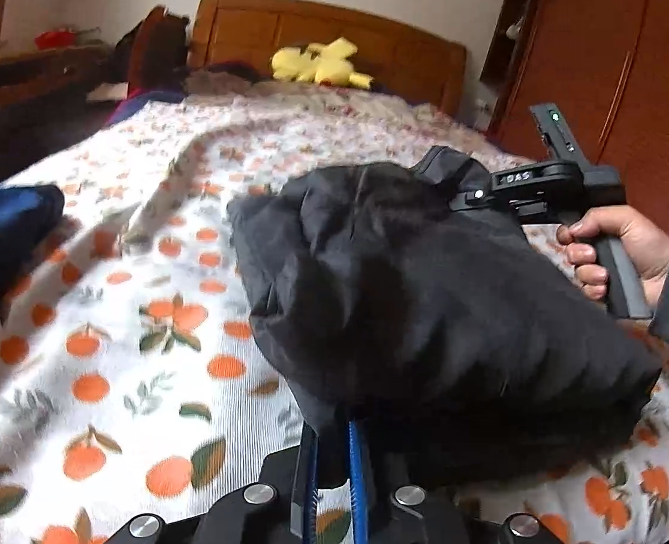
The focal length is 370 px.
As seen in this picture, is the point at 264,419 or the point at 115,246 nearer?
the point at 264,419

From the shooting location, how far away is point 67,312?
0.645 ft

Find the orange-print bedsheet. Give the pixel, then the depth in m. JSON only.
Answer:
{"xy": [126, 358], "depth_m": 0.180}

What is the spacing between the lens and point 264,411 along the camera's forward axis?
16.2 cm

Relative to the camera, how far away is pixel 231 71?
60.37 inches

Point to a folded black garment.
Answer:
(432, 298)

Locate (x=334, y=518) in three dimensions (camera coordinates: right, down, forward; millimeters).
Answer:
(0, 93, 118)

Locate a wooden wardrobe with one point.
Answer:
[666,77]

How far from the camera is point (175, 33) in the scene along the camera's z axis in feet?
3.892

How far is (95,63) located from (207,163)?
1.541 meters

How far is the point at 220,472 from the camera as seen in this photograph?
0.410 feet

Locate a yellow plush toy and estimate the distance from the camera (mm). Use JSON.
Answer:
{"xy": [318, 65], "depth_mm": 1583}

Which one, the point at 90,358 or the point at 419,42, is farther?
the point at 419,42

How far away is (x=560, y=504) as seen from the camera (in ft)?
0.469

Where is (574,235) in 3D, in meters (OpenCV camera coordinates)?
(0.200, -0.038, 0.261)

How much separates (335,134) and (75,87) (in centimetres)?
125.7

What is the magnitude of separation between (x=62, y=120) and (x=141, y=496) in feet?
4.910

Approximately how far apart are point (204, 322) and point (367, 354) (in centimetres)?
14.4

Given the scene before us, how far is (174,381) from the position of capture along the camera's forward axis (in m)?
0.172

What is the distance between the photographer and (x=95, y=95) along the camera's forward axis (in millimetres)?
1201

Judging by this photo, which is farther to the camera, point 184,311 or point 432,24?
point 432,24
